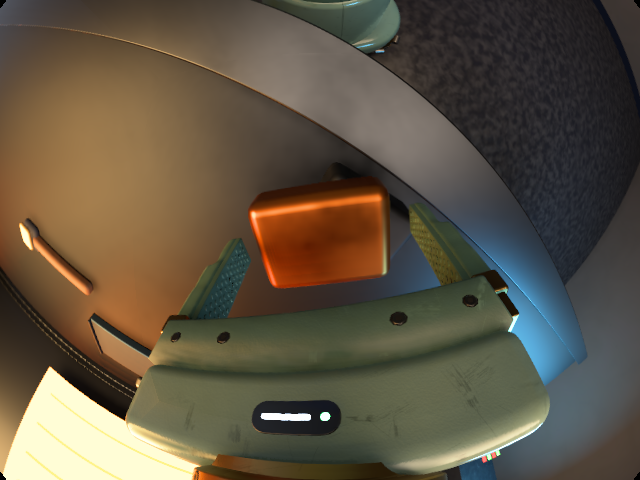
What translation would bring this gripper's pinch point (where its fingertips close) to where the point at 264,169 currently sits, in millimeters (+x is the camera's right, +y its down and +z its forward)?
(-49, -55, 35)

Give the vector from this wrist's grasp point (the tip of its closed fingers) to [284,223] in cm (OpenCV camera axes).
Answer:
(-2.3, -0.5, -2.4)

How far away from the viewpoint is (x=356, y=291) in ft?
0.832

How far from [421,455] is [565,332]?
0.617m

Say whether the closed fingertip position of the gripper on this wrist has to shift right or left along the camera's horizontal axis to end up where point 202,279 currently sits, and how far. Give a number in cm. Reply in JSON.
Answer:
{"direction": "left", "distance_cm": 6.8}

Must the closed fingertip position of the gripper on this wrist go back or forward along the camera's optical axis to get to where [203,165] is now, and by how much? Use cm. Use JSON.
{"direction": "forward", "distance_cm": 3.2}

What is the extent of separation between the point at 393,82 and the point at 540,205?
1665mm

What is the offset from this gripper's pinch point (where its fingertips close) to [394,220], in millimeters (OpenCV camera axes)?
(49, -10, 7)

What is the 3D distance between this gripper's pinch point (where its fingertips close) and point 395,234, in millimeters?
53

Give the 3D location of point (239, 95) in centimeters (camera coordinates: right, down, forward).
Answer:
(-6.3, -11.3, 15.6)

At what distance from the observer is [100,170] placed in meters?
0.180

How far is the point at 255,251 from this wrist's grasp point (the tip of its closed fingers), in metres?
0.103

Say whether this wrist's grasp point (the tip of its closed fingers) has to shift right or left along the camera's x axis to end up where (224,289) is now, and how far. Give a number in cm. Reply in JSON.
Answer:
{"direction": "left", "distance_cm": 5.6}

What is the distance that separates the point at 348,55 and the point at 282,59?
0.137ft

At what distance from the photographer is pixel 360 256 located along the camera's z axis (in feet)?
0.457

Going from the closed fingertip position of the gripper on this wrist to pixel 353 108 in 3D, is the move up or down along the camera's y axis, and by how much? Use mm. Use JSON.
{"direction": "up", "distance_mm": 81}

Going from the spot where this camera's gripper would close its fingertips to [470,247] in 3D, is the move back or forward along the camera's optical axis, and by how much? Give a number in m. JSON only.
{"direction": "back", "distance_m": 0.062}

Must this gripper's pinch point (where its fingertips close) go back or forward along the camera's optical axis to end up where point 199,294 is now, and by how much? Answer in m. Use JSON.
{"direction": "back", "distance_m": 0.046}

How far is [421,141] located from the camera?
14.4cm

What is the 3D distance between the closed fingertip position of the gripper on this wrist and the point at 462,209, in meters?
0.116
